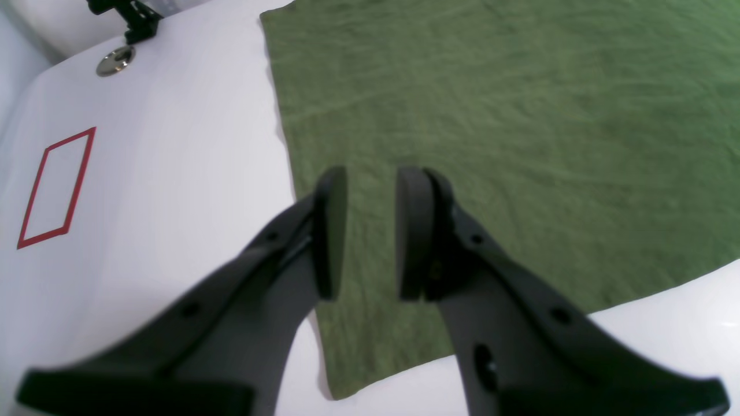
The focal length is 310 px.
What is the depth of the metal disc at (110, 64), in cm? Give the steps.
Physical size ≈ 6.8 cm
Edge pixels: (97, 74), (133, 49)
Size in the image = √((133 − 97)² + (74 − 49)²) = 44 px
Depth = focal length × physical size ÷ size in the image = 310 × 6.8 ÷ 44 = 47.9 cm
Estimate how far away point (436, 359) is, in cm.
21.1
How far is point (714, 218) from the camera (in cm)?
21.0
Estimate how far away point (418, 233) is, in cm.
9.0
